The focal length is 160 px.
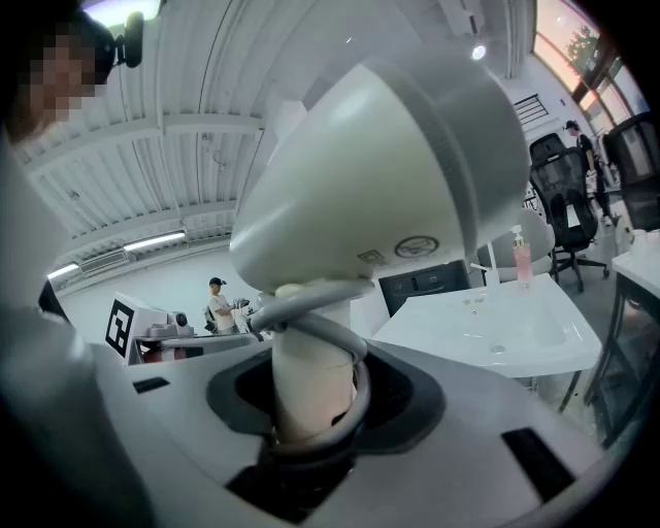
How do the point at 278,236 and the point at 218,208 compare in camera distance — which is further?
the point at 218,208

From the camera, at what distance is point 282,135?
1077 mm

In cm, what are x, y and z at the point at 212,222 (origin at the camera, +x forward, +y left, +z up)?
(320.7, 283.7, 95.7)

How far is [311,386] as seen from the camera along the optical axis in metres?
0.066

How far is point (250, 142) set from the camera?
1597 millimetres

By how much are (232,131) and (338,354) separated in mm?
2129

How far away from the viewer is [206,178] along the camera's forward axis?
1907 millimetres

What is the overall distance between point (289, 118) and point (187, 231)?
3.725 metres

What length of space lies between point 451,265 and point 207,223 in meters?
4.448

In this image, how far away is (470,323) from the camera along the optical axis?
461 mm

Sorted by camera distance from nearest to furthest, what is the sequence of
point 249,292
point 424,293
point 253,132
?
1. point 424,293
2. point 253,132
3. point 249,292

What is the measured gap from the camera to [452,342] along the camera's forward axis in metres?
0.444

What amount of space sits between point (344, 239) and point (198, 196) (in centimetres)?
336.2

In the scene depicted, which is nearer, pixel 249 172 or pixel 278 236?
pixel 278 236

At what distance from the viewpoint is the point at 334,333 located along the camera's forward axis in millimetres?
67

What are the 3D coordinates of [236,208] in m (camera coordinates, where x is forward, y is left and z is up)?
(2.792, 1.886, 1.069)

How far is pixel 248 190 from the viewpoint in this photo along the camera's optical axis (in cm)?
234.4

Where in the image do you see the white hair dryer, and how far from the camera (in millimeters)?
(382,174), 46 millimeters
